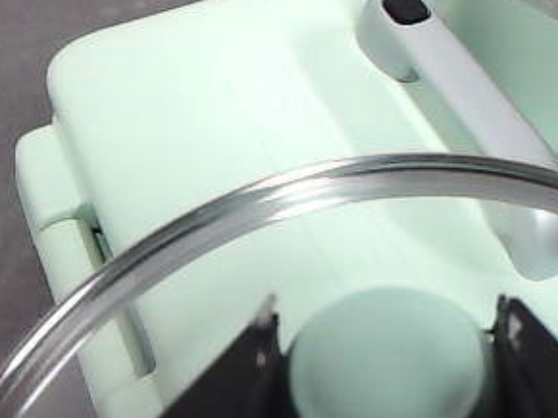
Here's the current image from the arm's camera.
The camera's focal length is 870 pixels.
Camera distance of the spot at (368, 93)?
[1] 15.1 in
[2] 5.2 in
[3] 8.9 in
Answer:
[1] 15.1 in
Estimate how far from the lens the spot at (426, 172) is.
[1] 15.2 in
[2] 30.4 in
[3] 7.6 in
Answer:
[3] 7.6 in
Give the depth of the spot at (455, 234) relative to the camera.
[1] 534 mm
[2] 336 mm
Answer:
[2] 336 mm
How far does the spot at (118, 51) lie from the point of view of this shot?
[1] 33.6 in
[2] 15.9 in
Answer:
[2] 15.9 in
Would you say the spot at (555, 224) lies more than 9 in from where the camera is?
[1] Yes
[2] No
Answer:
[1] Yes
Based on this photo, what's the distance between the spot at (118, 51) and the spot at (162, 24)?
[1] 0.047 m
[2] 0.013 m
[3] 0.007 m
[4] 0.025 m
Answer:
[4] 0.025 m
